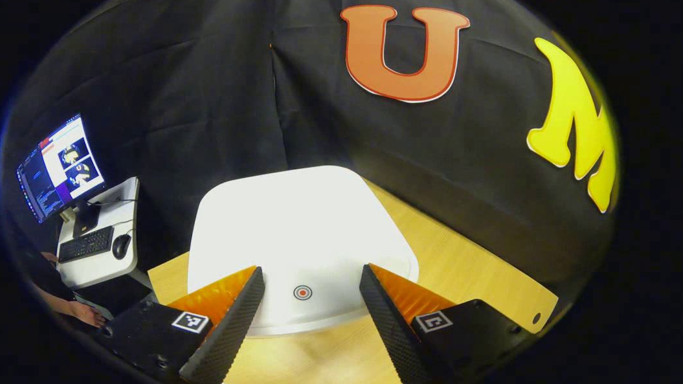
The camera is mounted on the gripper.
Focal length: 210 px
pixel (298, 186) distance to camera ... 9 inches
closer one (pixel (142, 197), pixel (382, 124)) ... Pixel (382, 124)
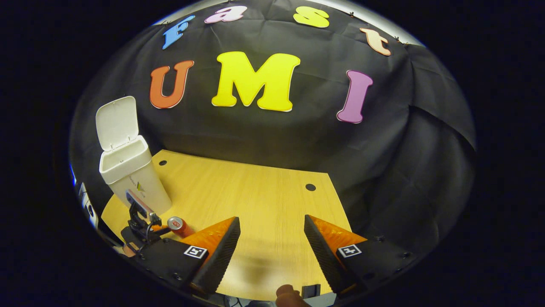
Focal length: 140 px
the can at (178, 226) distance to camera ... 10 inches
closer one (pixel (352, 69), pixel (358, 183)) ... Pixel (352, 69)
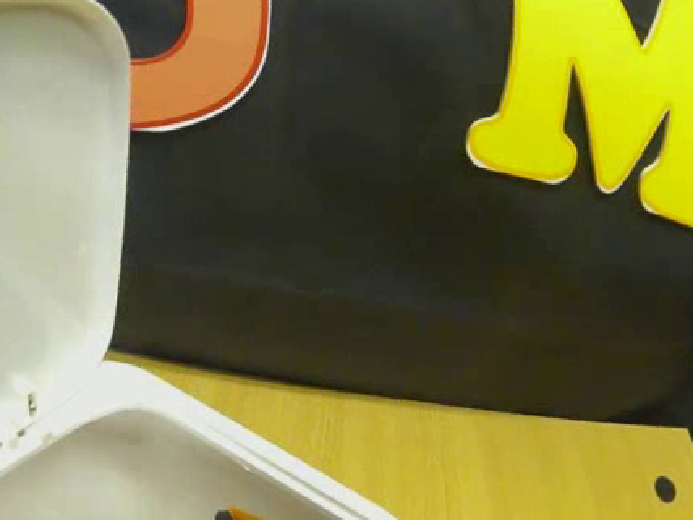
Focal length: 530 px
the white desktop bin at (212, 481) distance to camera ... 7 inches
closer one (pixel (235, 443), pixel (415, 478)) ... Pixel (235, 443)
